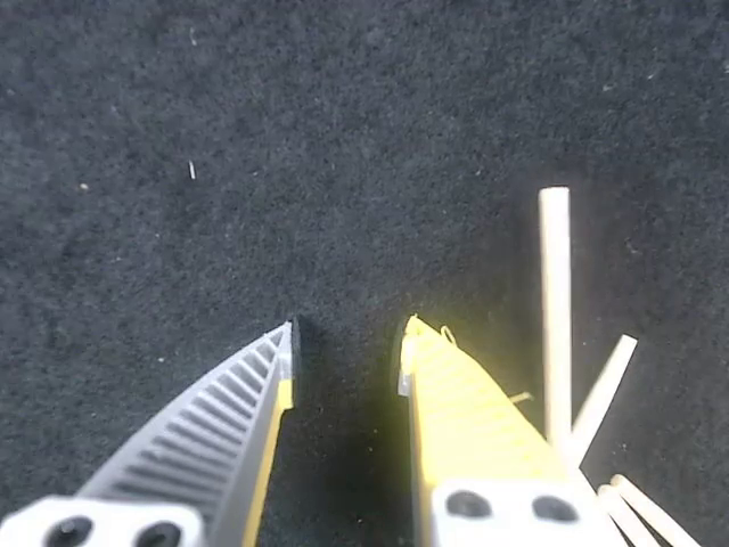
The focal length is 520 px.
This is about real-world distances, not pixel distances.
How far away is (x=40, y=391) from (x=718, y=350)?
0.189 m

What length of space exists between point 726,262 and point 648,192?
0.032 meters

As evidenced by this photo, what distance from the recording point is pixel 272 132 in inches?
5.26

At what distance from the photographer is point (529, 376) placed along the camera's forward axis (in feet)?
0.483

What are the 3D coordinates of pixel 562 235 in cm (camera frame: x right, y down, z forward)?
(5.6, -0.8, 14.0)

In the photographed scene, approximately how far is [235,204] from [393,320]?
0.053m

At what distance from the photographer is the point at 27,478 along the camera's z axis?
13.7cm

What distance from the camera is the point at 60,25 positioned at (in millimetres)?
123

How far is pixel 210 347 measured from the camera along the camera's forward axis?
0.455 ft

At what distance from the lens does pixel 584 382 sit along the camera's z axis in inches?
5.84

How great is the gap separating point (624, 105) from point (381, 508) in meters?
0.131

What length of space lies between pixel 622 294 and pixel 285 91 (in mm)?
108

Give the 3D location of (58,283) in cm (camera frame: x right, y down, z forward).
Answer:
(-7.4, 0.4, 13.2)

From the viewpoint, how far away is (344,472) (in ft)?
0.482

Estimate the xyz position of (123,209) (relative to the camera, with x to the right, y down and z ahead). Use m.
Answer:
(-0.058, -0.015, 0.132)

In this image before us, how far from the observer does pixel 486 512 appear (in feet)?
0.252

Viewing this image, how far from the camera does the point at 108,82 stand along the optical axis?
5.01 inches

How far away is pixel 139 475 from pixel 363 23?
0.113m
